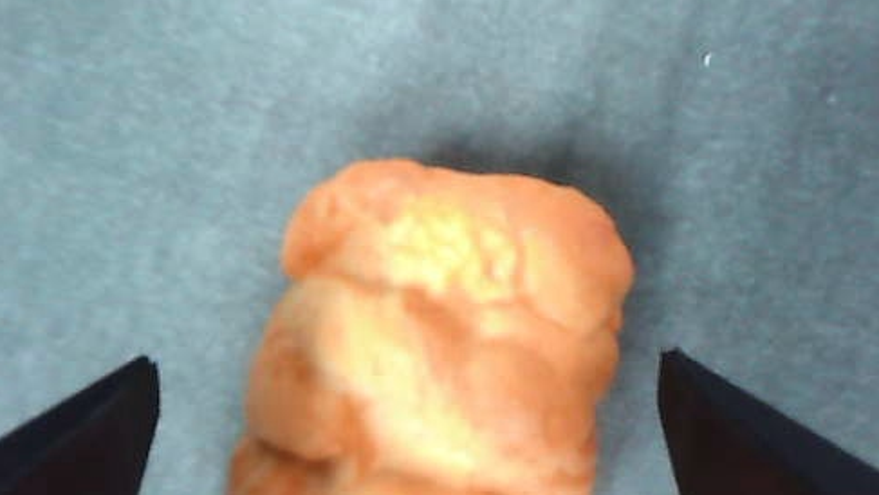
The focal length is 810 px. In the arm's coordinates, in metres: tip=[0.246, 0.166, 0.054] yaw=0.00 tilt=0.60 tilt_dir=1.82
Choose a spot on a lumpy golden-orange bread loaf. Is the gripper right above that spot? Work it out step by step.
Lumpy golden-orange bread loaf: pixel (432, 394)
Going straight down, the gripper lands at: (414, 380)
Offset right in the image: about 0.004 m
Offset up in the image: about -0.001 m
Image right, in the arm's axes = (cos(yaw), sin(yaw)) = (cos(0.00), sin(0.00)) = (1.000, 0.000)
Image up, in the arm's axes = (-sin(yaw), cos(yaw)) = (0.000, 1.000)
Move = offset right * image right + offset up * image up = 0.004 * (1.000, 0.000) + (-0.001) * (0.000, 1.000) = (0.004, -0.001) m
Goal = tip + move = (0.246, 0.166) + (0.004, -0.001) = (0.250, 0.165) m
Distance to move = sqrt(0.004^2 + (-0.001)^2) = 0.004 m
Lined up (within 0.02 m)? 0.004 < 0.02, so yes
